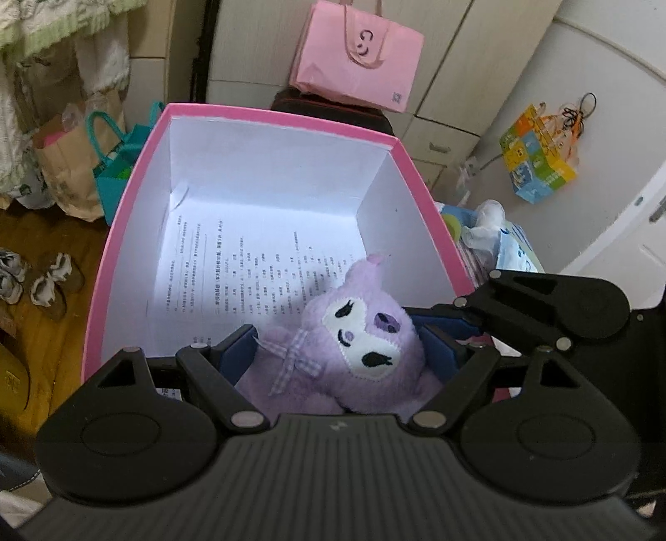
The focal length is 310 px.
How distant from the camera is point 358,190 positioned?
306 millimetres

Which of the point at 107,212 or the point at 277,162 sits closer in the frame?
the point at 277,162

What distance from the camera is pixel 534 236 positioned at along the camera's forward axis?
86.4 cm

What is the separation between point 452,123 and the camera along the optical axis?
104.0 cm

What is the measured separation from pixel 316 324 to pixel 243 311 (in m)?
0.110

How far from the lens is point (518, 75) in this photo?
34.25 inches

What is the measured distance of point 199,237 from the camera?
25.9 centimetres

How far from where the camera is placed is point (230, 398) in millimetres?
66

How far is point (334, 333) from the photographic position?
0.453ft

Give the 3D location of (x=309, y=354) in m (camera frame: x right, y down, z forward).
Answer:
(-0.012, 0.043, 0.133)

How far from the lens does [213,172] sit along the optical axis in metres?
0.259

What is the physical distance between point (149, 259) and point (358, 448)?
0.205 meters

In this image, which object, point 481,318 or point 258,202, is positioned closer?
point 481,318

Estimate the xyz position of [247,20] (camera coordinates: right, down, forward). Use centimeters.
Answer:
(-23.9, -63.1, 62.6)

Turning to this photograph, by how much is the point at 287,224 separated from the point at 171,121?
148mm

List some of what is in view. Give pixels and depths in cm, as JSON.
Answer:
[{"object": "printed sheet", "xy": [233, 266], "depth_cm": 25.5}, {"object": "pink paper bag", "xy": [357, 54], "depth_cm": 67.8}, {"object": "purple plush", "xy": [357, 345], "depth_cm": 13.3}, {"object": "pink box", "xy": [124, 258], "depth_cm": 14.0}]

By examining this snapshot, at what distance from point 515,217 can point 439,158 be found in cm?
40.3

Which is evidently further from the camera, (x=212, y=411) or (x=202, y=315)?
(x=202, y=315)
